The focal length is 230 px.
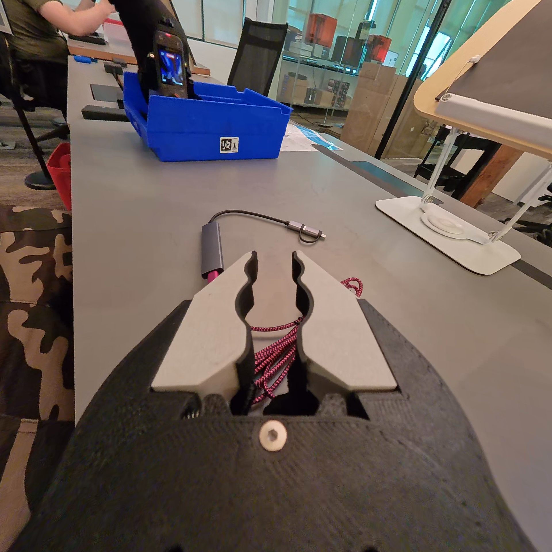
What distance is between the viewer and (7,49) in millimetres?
1277

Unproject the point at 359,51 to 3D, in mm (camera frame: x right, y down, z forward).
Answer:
(1630, -4370, 4504)

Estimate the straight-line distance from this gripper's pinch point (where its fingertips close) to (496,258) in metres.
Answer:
0.429

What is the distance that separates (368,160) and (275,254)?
1.918 ft

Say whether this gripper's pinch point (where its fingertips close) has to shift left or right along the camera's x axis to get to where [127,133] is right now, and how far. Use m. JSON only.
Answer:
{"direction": "left", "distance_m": 0.325}

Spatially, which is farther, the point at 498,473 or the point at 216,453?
the point at 498,473

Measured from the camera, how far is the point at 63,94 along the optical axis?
1562mm

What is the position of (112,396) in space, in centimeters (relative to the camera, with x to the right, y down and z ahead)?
(-4.3, 3.2, 6.1)

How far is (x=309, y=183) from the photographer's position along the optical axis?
1.587ft

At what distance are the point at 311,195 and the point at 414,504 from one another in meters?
0.450

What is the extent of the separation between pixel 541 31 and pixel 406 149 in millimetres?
3985

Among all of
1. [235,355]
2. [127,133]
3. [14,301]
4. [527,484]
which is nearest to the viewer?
[235,355]

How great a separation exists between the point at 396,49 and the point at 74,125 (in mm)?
6235

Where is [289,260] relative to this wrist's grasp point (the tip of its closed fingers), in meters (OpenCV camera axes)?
(0.017, -0.005, 0.139)

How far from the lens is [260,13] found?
12.907 ft

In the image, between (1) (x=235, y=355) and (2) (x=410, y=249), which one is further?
(2) (x=410, y=249)

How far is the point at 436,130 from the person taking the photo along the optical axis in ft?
11.757

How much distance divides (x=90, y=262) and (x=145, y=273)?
0.185 feet

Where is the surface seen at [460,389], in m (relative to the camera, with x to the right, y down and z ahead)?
(0.163, 0.100, 0.205)

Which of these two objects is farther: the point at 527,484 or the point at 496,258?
the point at 496,258

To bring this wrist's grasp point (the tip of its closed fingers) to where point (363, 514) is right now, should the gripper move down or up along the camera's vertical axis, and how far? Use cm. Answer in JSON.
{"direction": "down", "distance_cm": 5.5}

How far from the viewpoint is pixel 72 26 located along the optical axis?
135.2 centimetres

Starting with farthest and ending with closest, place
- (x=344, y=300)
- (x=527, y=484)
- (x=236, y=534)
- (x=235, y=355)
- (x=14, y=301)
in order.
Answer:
(x=14, y=301) > (x=527, y=484) > (x=344, y=300) > (x=235, y=355) > (x=236, y=534)

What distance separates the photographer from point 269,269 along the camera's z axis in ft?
0.898

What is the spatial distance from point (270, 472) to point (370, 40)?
652.3cm

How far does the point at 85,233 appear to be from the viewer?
0.863 feet

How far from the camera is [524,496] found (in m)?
0.156
